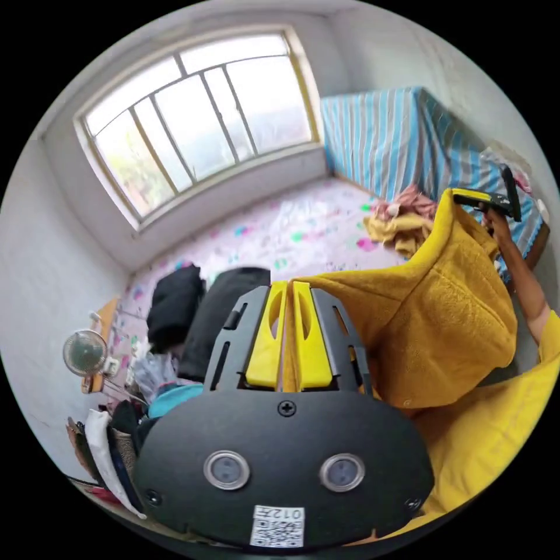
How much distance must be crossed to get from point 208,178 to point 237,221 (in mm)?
693

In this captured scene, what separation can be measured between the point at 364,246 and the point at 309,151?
1452 mm

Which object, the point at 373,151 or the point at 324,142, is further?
the point at 324,142

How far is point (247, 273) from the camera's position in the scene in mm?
849

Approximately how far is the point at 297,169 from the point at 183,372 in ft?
7.193

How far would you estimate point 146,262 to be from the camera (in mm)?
1833

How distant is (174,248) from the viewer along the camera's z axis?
1820 mm

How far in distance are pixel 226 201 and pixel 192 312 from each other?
4.649ft

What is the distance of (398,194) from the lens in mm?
1025

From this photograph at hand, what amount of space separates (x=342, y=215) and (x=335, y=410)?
58.05 inches

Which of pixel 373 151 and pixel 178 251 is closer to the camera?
pixel 373 151

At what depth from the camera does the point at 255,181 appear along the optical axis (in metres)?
1.670

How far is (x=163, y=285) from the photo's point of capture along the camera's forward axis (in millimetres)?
1089

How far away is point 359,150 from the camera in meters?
1.124

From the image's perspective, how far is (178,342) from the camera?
2.884 ft

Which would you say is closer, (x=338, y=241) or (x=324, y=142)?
(x=338, y=241)

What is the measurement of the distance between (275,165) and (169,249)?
1694mm

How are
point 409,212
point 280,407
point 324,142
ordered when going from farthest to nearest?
1. point 324,142
2. point 409,212
3. point 280,407

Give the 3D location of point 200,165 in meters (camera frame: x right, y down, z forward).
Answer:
(-0.948, -1.405, 1.499)

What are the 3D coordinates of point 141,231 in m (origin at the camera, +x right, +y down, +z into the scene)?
(-1.723, -0.666, 1.520)

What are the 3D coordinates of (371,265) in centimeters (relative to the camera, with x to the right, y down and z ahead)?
(54.2, -12.4, 90.6)

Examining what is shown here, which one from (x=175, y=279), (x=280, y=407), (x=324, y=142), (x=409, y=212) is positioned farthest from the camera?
(x=324, y=142)

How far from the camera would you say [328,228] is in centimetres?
120.6
